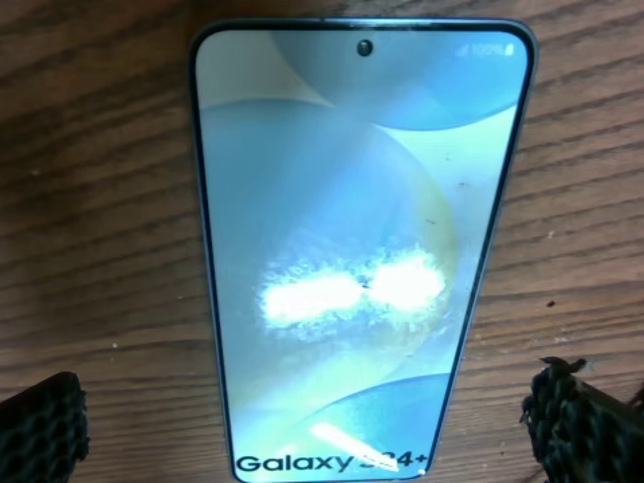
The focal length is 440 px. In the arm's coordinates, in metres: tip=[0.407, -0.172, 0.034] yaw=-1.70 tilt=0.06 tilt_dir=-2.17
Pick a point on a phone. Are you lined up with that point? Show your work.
Phone: pixel (354, 255)
Spot straight below the gripper: (286, 307)
Gap right in the picture ~ 0.019 m
Gap up in the picture ~ 0.018 m
Picture right, in the arm's axes = (cos(yaw), sin(yaw)) = (cos(-1.70), sin(-1.70)) = (-0.129, -0.992)
Picture up, in the arm's axes = (-sin(yaw), cos(yaw)) = (0.992, -0.129)
Move = gap right * picture right + gap up * picture up = 0.019 * (-0.129, -0.992) + 0.018 * (0.992, -0.129) = (0.015, -0.021) m
New position = tip + move = (0.407, -0.172) + (0.015, -0.021) = (0.422, -0.193) m
Length of the move = sqrt(0.015**2 + (-0.021)**2) = 0.026 m
Lined up (within 0.02 m)? 0.026 >= 0.02, so no
